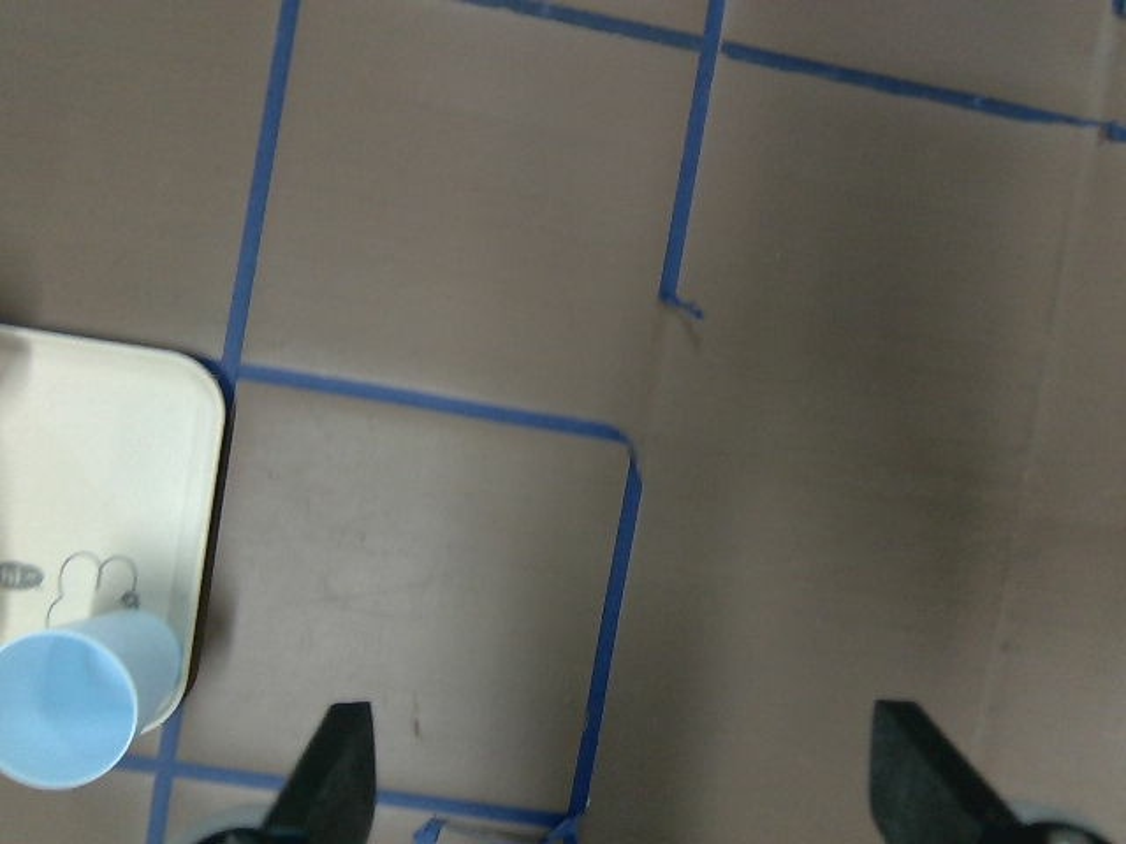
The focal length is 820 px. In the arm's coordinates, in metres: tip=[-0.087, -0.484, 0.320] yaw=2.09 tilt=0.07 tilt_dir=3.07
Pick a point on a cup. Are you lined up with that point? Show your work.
Cup: pixel (83, 684)
Spot straight below the gripper: (571, 492)
Error right in the picture ≈ -0.271 m
Error up in the picture ≈ -0.094 m
Picture right, in the arm's axes = (cos(yaw), sin(yaw)) = (cos(2.09), sin(2.09)) = (-0.496, 0.868)
Picture up, in the arm's axes = (-sin(yaw), cos(yaw)) = (-0.868, -0.496)
Move = error right × picture right + error up × picture up = -0.271 × (-0.496, 0.868) + (-0.094) × (-0.868, -0.496) = (0.216, -0.189) m
Target = tip + move = (-0.087, -0.484) + (0.216, -0.189) = (0.129, -0.673) m
Length of the move = √(0.216² + (-0.189)²) = 0.287 m
Lined up (within 0.02 m)? 0.287 ≥ 0.02, so no
